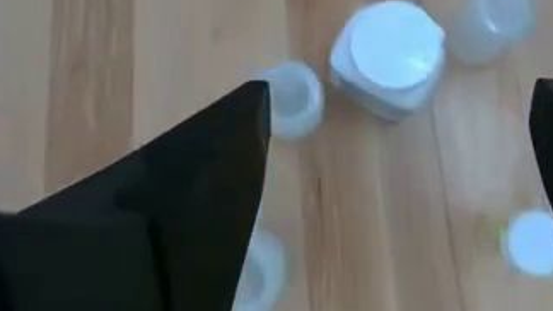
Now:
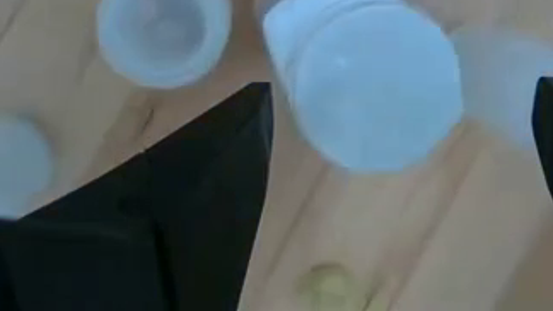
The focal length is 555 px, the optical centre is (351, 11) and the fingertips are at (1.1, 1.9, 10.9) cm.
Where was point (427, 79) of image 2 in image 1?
[418, 28]
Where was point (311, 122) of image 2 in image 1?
[384, 92]
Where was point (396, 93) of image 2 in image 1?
[409, 43]
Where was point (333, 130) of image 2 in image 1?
[395, 86]
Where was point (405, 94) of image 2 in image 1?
[413, 41]
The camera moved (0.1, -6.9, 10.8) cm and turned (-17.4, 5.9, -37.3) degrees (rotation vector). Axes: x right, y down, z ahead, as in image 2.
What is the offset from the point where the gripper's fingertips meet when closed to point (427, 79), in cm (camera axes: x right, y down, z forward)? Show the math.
In image 1: (418, 28)
Lens distortion: small
Without the rotation = (418, 28) rotated by (17.4, -5.9, 37.3) degrees = (395, -112)
Disparity in y = -112 - 79 = -191 px
Pixels from centre = -112 - 11 = -123 px
Depth = (focal length * move down - pixels from centre * move ahead) / disparity = (555 * (-6.9) - (-123) * 10.8) / (-191) = (-3829.5 - (-1328.4)) / (-191) = -2501.1 / (-191) = 13.1 cm
Right of the camera = (x - centre x) * depth / focal length = (427 - 351) * 13.1 / 555 = 1.8 cm
Down from the camera = (y - centre y) * depth / focal length = (79 - 11) * 13.1 / 555 = 1.6 cm
Offset = (right, down, depth) - fingertips = (1.8, 1.6, 13.1) - (1.1, 1.9, 10.9) = (0.7, -0.3, 2.2) cm
If I closed now, would that point be between the fingertips? no
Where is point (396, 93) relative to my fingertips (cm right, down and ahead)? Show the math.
In image 1: (409, 43)
Lens distortion: small
Without the rotation = (409, 43) rotated by (17.4, -5.9, 37.3) degrees = (378, -105)
Disparity in y = -105 - 93 = -198 px
Pixels from centre = -105 - 11 = -116 px
Depth = (focal length * move down - pixels from centre * move ahead) / disparity = (555 * (-6.9) - (-116) * 10.8) / (-198) = (-3829.5 - (-1252.8)) / (-198) = -2576.7 / (-198) = 13.0 cm
Right of the camera = (x - centre x) * depth / focal length = (396 - 351) * 13.0 / 555 = 1.1 cm
Down from the camera = (y - centre y) * depth / focal length = (93 - 11) * 13.0 / 555 = 1.9 cm
Offset = (right, down, depth) - fingertips = (1.1, 1.9, 13.0) - (1.1, 1.9, 10.9) = (0.0, 0.0, 2.1) cm
If I closed now, would that point be between the fingertips? no
